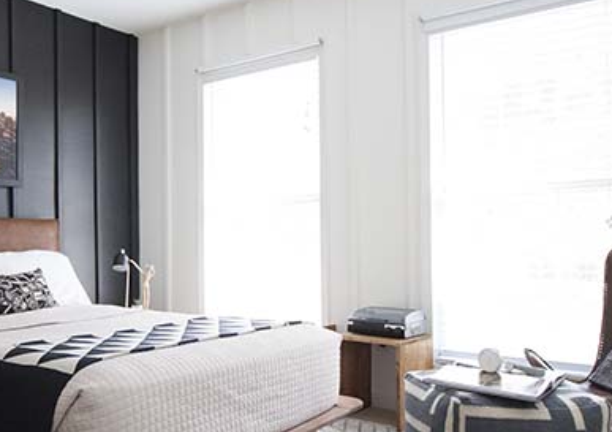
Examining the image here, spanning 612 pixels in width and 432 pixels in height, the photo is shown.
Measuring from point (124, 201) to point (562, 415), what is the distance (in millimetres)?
3714

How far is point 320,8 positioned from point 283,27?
0.94 feet

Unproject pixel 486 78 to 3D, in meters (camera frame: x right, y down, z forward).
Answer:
(0.99, -0.76, 3.79)

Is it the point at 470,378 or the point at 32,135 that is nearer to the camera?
the point at 470,378

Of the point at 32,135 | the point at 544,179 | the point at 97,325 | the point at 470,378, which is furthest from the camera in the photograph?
the point at 32,135

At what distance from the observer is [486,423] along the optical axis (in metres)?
2.13

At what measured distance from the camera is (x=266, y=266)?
451cm

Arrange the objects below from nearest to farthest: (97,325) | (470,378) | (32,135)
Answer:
1. (470,378)
2. (97,325)
3. (32,135)

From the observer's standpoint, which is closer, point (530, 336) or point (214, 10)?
point (530, 336)

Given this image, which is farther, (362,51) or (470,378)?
(362,51)

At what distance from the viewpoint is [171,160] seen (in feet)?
16.2

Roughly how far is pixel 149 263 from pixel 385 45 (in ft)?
7.90

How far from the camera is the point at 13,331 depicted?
2.71 metres

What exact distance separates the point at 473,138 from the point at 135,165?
264cm

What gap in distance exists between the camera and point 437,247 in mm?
3862

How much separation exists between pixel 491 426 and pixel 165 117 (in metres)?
3.61

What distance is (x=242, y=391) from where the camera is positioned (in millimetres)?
2379

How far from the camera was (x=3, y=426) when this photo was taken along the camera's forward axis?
1.98m

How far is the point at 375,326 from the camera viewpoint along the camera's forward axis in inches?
143

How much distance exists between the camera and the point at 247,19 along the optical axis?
4.58m

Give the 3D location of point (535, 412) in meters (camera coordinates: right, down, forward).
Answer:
(0.72, 0.62, 2.13)

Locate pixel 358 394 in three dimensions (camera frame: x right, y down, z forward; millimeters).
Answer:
(304, 1082, 3924)

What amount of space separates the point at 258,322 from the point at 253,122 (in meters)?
1.92
